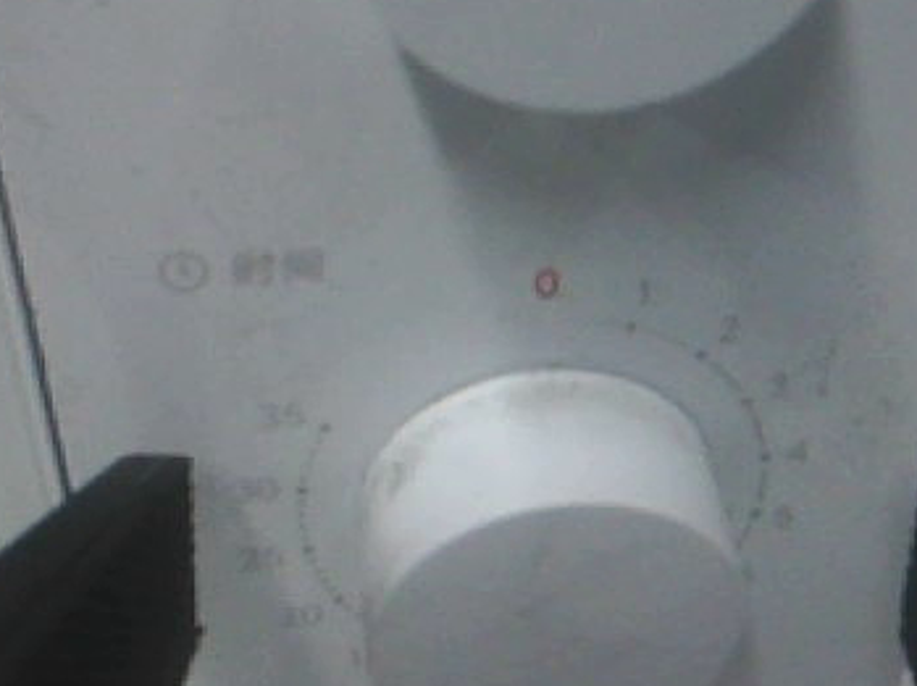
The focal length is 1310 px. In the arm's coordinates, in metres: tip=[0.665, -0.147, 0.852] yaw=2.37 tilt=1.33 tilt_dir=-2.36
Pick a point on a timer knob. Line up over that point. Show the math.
Timer knob: at (555, 584)
Where the gripper would land: (552, 559)
Error right in the picture: about 0.000 m
Error up in the picture: about 0.000 m
Picture right, in the arm's axes = (cos(yaw), sin(yaw)) = (cos(2.37), sin(2.37)) = (-0.717, 0.697)
Picture up, in the arm's axes = (-sin(yaw), cos(yaw)) = (-0.697, -0.717)
Move = error right * picture right + error up * picture up = 0.000 * (-0.717, 0.697) + 0.000 * (-0.697, -0.717) = (0.000, 0.000) m
New position = tip + move = (0.665, -0.147) + (0.000, 0.000) = (0.665, -0.147) m
Length of the move = sqrt(0.000^2 + 0.000^2) = 0.000 m
Lined up to begin with (within 0.02 m)? 0.000 < 0.02, so yes
